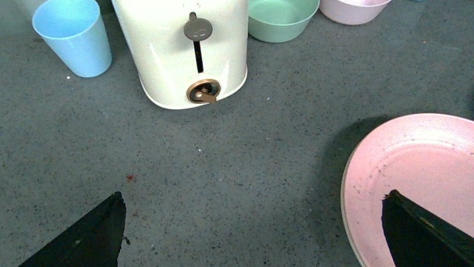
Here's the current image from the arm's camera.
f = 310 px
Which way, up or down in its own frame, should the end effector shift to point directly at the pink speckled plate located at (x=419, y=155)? down
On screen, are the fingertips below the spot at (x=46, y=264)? no
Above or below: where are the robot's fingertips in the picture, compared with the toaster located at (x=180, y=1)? below
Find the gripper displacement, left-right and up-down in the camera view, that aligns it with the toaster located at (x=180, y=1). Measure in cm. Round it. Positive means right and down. (-5, -4)
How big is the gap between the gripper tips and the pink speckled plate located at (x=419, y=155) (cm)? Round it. 33
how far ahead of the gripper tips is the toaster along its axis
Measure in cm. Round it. 21
